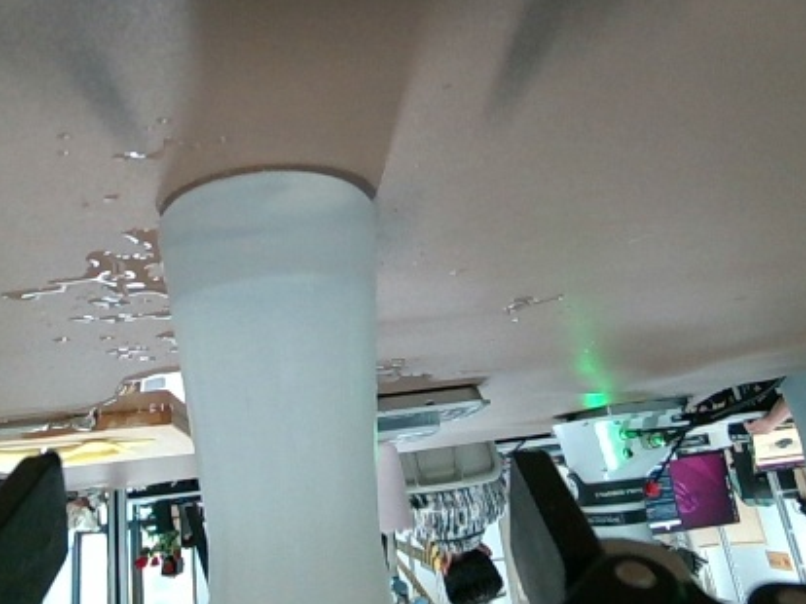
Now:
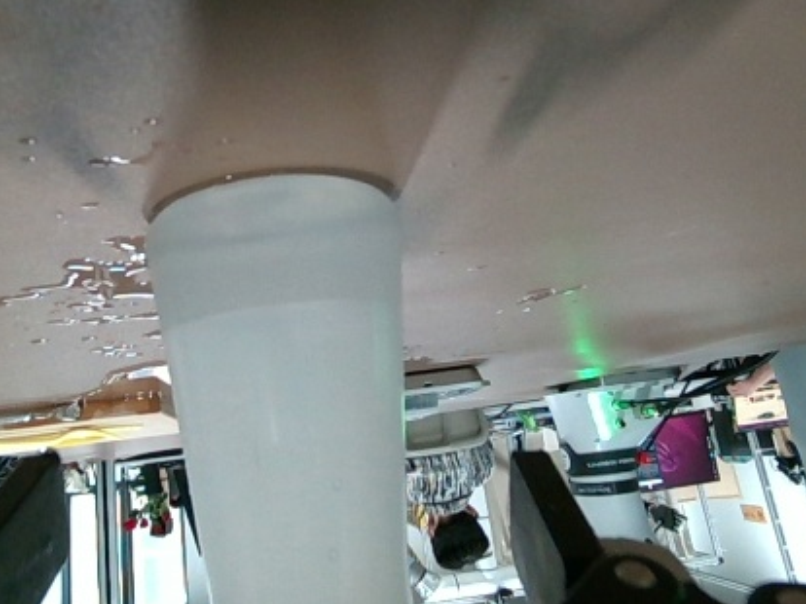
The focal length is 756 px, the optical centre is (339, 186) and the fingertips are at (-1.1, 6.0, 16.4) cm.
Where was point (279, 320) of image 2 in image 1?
[271, 312]
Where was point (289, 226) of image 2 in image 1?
[279, 220]
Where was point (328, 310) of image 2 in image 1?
[313, 304]
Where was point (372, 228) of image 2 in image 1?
[353, 226]
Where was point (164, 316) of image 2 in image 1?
[174, 313]
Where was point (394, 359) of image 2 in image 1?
[372, 354]
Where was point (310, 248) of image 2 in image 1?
[296, 235]
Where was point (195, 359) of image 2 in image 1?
[199, 353]
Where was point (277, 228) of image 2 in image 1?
[269, 222]
